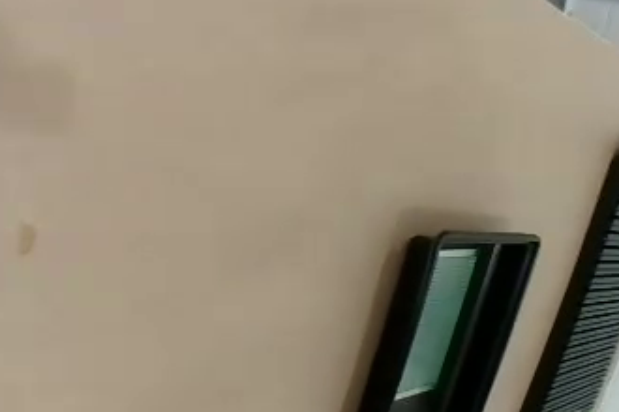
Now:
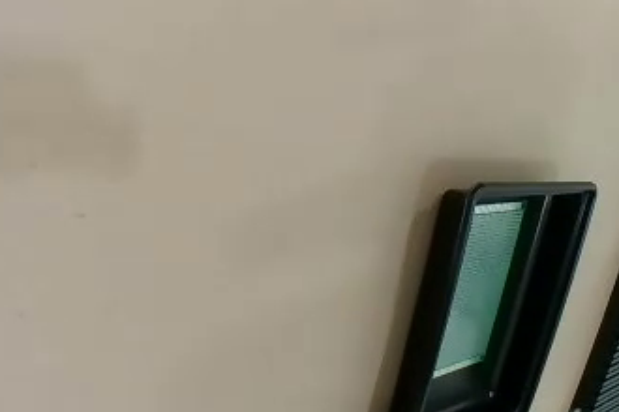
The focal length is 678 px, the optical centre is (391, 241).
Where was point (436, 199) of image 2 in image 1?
[405, 242]
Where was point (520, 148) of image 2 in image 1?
[476, 203]
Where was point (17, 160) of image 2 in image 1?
[83, 186]
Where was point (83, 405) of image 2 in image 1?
[108, 401]
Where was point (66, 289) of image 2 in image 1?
[108, 298]
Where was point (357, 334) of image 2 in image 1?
[332, 356]
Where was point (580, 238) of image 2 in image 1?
[524, 284]
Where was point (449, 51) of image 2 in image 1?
[424, 118]
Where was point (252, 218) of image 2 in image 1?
[259, 249]
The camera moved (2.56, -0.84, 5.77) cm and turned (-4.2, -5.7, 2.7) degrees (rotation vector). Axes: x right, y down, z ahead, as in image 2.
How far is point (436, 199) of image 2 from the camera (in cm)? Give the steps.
Match in image 1: (405, 242)
Lens distortion: small
With the camera's turn undone = (405, 242) rotated by (4.2, 5.7, -2.7) degrees = (472, 190)
Parallax in x = 472 - 436 = 36 px
Pixels from centre = 472 - 391 = 81 px
Depth = (focal length * move right - pixels from centre * move ahead) / parallax = (678 * 2.56 - 81 * 5.77) / 36 = (1735.68 - 467.37) / 36 = 1268.31 / 36 = 35.2 cm
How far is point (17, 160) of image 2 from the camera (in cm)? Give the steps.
Match in image 1: (83, 186)
Lens distortion: too large to triangulate
Estimated depth ≈ 19.9 cm
